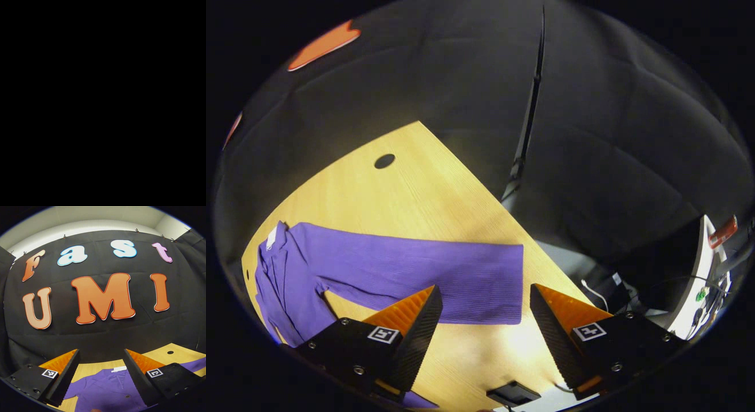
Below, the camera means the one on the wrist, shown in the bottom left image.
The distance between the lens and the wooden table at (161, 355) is 549 mm.
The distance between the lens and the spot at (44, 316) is 600 mm.
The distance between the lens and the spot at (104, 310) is 587 mm.
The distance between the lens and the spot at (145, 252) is 587 mm.
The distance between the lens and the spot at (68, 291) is 597 mm.
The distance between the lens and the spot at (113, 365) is 583 mm.
